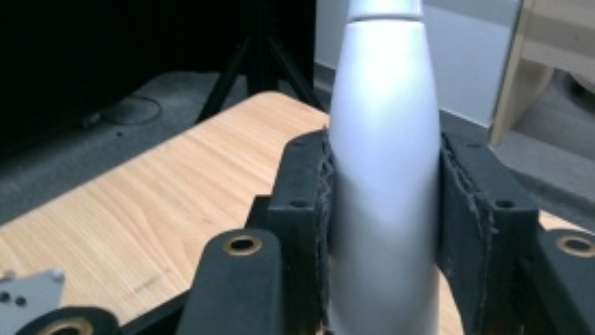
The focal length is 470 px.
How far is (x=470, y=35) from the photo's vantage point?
1.31 metres

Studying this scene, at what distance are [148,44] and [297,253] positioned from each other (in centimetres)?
173.0

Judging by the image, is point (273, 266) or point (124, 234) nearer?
point (273, 266)

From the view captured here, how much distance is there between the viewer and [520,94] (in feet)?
4.73

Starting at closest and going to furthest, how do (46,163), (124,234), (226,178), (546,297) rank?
(546,297), (124,234), (226,178), (46,163)

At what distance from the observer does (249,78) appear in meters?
1.56

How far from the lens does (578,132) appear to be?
4.904 feet

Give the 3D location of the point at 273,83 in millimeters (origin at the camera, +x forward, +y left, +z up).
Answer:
(1571, 75, 283)

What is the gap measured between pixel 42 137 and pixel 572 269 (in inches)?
67.07

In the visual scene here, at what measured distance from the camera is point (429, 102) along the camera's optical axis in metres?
0.09

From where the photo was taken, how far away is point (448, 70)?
4.659 ft

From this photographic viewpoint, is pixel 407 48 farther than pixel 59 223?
No

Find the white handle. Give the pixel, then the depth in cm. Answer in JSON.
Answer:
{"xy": [384, 165], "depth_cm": 9.0}

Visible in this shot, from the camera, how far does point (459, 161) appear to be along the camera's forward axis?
8.9cm

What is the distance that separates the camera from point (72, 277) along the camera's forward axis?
38.3 cm

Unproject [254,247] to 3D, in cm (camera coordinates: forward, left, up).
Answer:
(7.2, 0.6, -1.2)

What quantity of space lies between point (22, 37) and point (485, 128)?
1.38 meters

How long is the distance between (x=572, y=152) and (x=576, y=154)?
0.01 metres
